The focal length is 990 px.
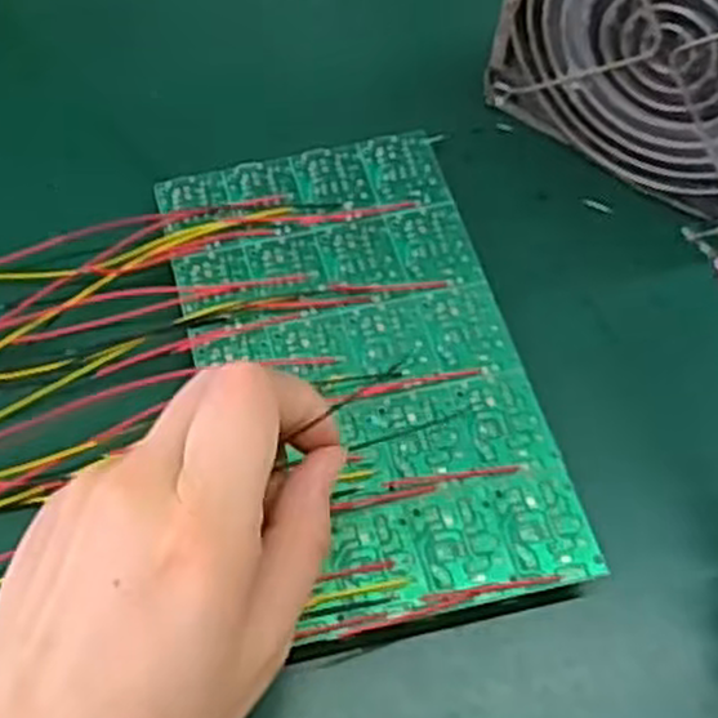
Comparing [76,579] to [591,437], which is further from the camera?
[591,437]

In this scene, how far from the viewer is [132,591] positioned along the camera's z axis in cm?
21.6

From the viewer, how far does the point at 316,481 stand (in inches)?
10.01

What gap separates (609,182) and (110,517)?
0.244 meters

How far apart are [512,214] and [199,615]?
8.41 inches

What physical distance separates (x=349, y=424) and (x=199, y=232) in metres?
0.090

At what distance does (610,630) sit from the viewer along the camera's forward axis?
1.000 ft

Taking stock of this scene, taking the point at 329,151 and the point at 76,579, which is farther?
the point at 329,151

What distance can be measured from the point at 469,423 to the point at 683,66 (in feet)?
0.444

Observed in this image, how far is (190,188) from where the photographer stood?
1.165 ft

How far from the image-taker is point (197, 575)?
0.705ft

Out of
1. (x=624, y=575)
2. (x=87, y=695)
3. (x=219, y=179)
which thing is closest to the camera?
(x=87, y=695)

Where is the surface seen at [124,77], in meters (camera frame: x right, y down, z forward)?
(-0.095, -0.113, 0.391)

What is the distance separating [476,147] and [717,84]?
3.49 inches

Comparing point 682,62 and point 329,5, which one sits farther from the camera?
point 329,5

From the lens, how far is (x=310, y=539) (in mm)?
248

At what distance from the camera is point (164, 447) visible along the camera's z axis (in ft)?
0.754

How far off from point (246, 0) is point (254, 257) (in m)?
0.140

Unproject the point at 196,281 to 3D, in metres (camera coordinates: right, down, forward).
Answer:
(-0.056, -0.027, 0.335)

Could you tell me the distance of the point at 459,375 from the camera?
1.069 ft

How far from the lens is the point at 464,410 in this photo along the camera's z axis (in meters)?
0.319

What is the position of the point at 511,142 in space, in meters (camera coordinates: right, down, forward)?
(0.057, -0.083, 0.393)

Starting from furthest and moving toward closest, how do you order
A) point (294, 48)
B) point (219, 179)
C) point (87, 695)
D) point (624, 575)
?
point (294, 48)
point (219, 179)
point (624, 575)
point (87, 695)
